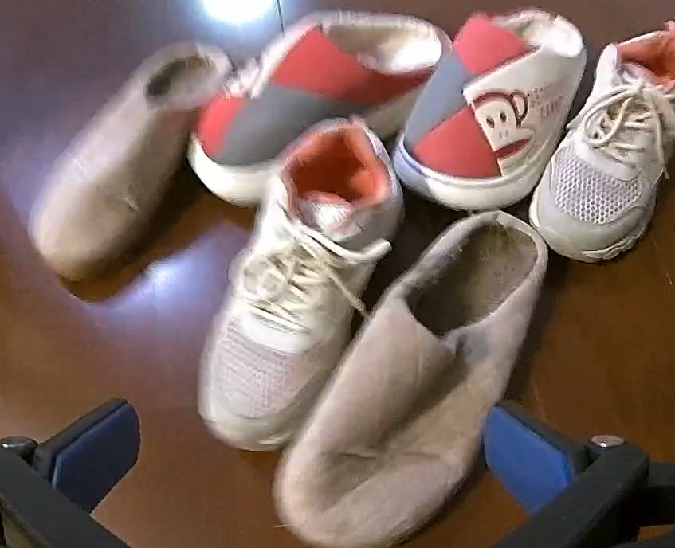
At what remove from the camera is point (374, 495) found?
35.3 centimetres

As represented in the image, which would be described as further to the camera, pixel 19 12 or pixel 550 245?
pixel 19 12

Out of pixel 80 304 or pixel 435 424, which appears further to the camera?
pixel 80 304

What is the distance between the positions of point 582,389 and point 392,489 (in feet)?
0.529

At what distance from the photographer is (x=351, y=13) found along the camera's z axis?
624mm

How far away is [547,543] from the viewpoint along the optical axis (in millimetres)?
69

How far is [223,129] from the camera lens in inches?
18.60

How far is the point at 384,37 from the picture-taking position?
0.532 metres

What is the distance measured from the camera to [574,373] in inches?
16.20

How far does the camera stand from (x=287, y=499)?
1.157ft

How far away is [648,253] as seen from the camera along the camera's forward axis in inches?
17.66

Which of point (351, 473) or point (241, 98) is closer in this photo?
point (351, 473)

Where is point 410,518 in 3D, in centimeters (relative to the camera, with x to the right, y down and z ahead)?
(4.7, 15.2, 34.8)

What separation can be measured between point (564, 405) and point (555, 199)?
15.2 centimetres

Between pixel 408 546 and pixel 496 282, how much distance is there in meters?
0.195

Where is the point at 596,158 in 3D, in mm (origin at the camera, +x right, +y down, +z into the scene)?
(199, -88, 423)

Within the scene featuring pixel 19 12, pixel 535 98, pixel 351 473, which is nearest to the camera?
pixel 351 473

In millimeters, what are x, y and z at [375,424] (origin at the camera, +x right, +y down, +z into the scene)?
(24, 93, 362)

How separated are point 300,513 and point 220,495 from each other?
0.254 ft

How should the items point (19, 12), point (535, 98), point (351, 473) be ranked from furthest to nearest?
point (19, 12), point (535, 98), point (351, 473)

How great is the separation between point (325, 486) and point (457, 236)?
0.195m

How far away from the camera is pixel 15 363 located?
1.516 ft

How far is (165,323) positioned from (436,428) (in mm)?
230
